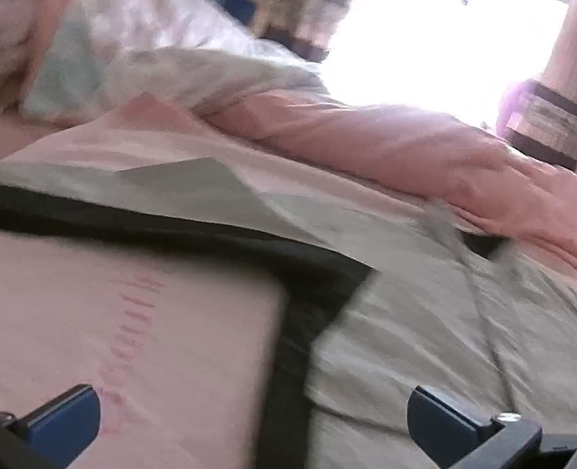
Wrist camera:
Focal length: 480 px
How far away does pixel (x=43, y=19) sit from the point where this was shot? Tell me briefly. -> Pixel (x=43, y=19) is at a depth of 0.770 m.
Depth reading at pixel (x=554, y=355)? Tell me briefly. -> Along the camera's viewing axis, pixel (x=554, y=355) is 0.495 m out.
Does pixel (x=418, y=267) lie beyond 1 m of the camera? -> No.
